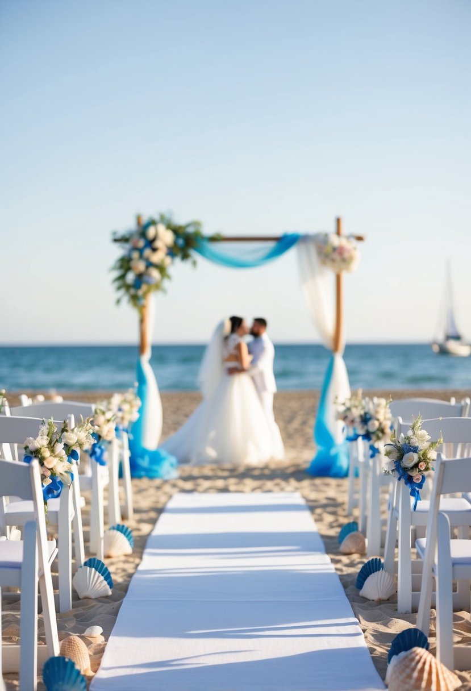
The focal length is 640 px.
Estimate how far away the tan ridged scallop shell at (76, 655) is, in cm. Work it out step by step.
Edge pixels: (60, 645), (91, 672)
Actual span ≈ 17.6 cm
Apparent span = √((91 − 60)² + (672 − 645)²) = 41 px
Distance = focal length × actual span ÷ apparent span = 640 × 17.6 ÷ 41 = 274.7 cm
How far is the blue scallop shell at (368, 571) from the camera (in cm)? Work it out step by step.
Edge pixels: (355, 587), (383, 562)
Actual span ≈ 21.1 cm
Apparent span = √((383 − 355)² + (587 − 562)²) = 38 px
Distance = focal length × actual span ÷ apparent span = 640 × 21.1 ÷ 38 = 355.4 cm
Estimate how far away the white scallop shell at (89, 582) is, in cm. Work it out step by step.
Edge pixels: (72, 586), (109, 586)
Actual span ≈ 20.6 cm
Apparent span = 109 − 72 = 37 px
Distance = focal length × actual span ÷ apparent span = 640 × 20.6 ÷ 37 = 356.3 cm
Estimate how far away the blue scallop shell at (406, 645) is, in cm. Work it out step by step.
Edge pixels: (387, 652), (427, 638)
Actual span ≈ 17.4 cm
Apparent span = √((427 − 387)² + (652 − 638)²) = 42 px
Distance = focal length × actual span ÷ apparent span = 640 × 17.4 ÷ 42 = 265.1 cm
